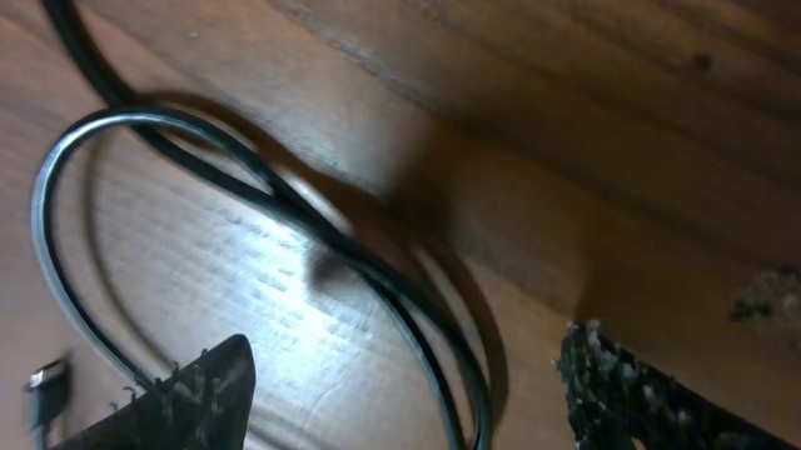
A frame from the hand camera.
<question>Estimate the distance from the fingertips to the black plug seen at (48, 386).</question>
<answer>approximately 0.138 meters</answer>
